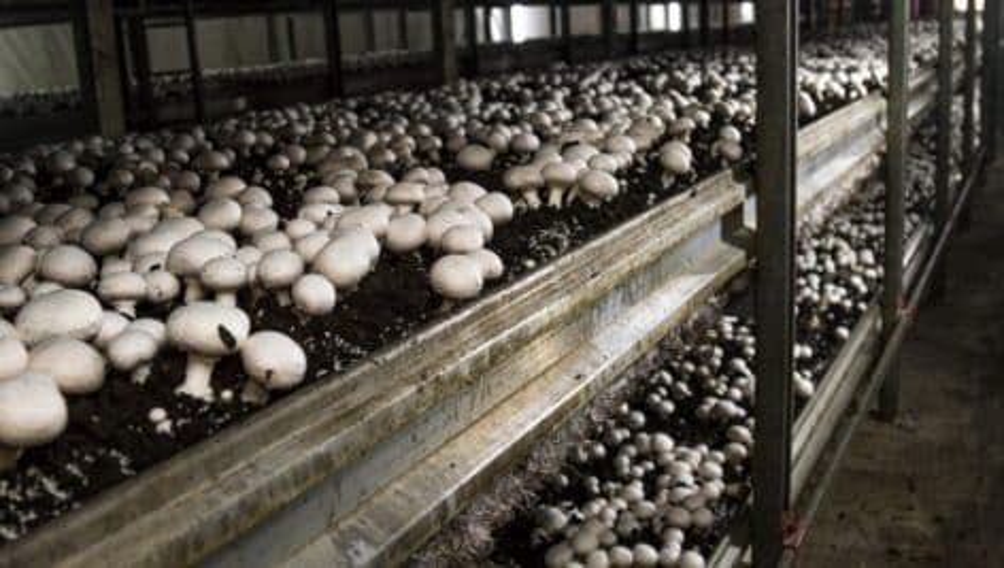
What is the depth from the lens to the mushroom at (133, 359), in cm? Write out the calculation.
Opposite edges: (108, 342), (151, 372)
True span across the line of sight ≈ 5.1 cm
Span in pixels = √((151 − 108)² + (372 − 342)²) = 52 px
Focal length ≈ 1050 px
Distance = focal length × true span / span in pixels = 1050 × 5.1 / 52 = 103.0 cm
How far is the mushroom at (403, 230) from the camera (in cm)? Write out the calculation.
Opposite edges: (385, 233), (426, 233)
True span across the line of sight ≈ 5.7 cm
Span in pixels = 426 − 385 = 41 px
Distance = focal length × true span / span in pixels = 1050 × 5.7 / 41 = 146.0 cm
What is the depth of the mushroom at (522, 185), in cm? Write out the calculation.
Opposite edges: (531, 164), (531, 208)
True span across the line of sight ≈ 7.4 cm
Span in pixels = 208 − 164 = 44 px
Distance = focal length × true span / span in pixels = 1050 × 7.4 / 44 = 176.6 cm
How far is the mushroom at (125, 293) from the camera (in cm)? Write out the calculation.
Opposite edges: (102, 278), (142, 299)
True span across the line of sight ≈ 5.1 cm
Span in pixels = √((142 − 102)² + (299 − 278)²) = 45 px
Distance = focal length × true span / span in pixels = 1050 × 5.1 / 45 = 119.0 cm
